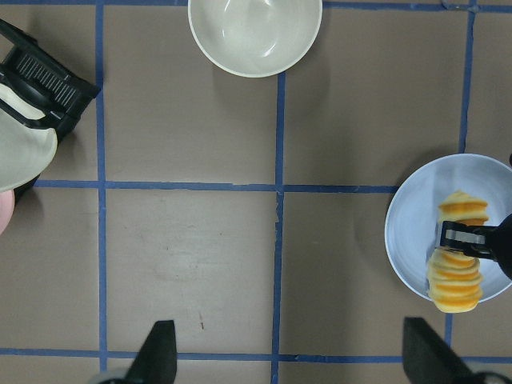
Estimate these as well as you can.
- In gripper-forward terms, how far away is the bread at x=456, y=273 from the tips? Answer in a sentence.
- Along the gripper's pointing direction, the bread at x=456, y=273 lies ahead of the fingertips by 0.289 m.
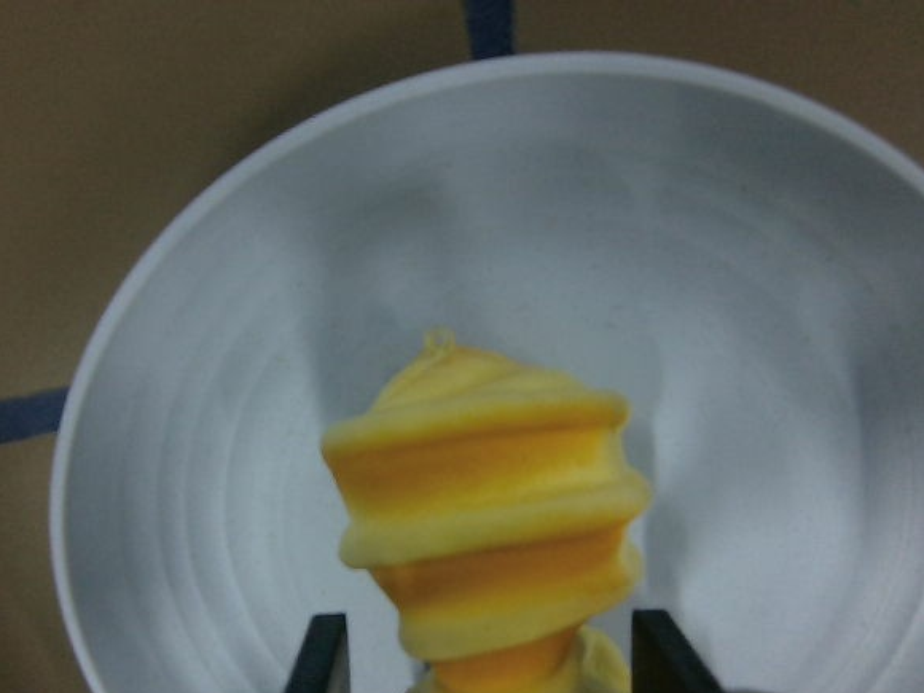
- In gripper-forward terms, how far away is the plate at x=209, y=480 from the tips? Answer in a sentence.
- Along the gripper's pointing direction, the plate at x=209, y=480 lies ahead of the fingertips by 0.012 m.
